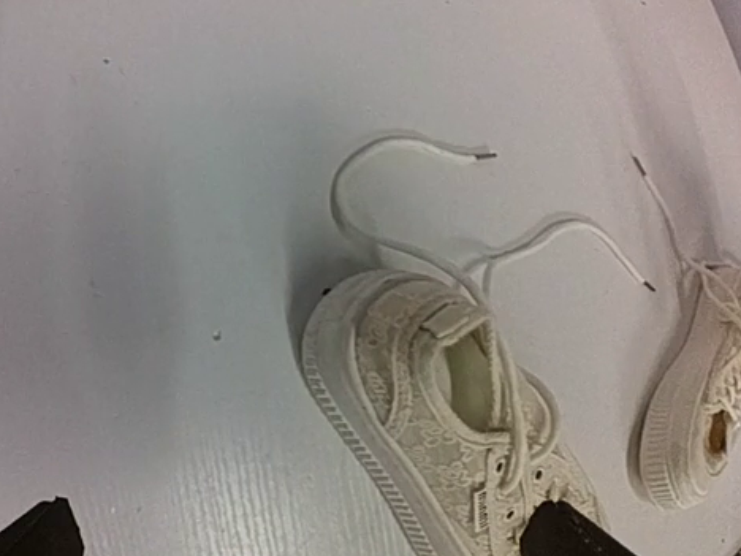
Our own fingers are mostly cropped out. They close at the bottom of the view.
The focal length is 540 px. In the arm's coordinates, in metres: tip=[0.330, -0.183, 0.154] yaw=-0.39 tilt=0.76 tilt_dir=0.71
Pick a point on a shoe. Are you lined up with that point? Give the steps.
Shoe: pixel (703, 398)
Going straight down, the gripper lands at: (175, 444)
Gap right in the image ~ 0.366 m
Gap up in the image ~ 0.002 m
Image right, in the arm's axes = (cos(yaw), sin(yaw)) = (cos(-0.39), sin(-0.39)) = (0.925, -0.380)
Image up, in the arm's axes = (-sin(yaw), cos(yaw)) = (0.380, 0.925)
Move = gap right * image right + gap up * image up = 0.366 * (0.925, -0.380) + 0.002 * (0.380, 0.925) = (0.339, -0.137) m
Target = tip + move = (0.330, -0.183) + (0.339, -0.137) = (0.669, -0.320) m
Distance to move = sqrt(0.339**2 + (-0.137)**2) = 0.366 m
Lined up (within 0.02 m)? 0.366 >= 0.02, so no
